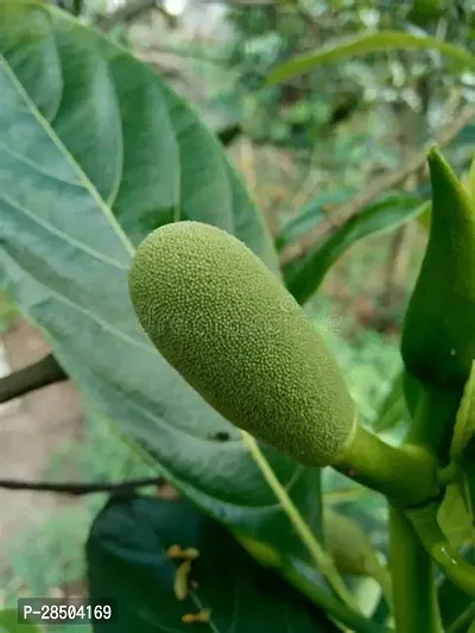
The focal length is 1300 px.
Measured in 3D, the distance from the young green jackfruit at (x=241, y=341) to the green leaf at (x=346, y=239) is 13 cm.
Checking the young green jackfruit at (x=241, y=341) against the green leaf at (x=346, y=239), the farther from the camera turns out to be the green leaf.
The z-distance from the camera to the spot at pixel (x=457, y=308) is 26 cm.
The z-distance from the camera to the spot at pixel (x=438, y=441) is 27 cm.
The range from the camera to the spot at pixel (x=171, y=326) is 23 cm.
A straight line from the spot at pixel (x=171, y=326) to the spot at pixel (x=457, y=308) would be 6 cm long.
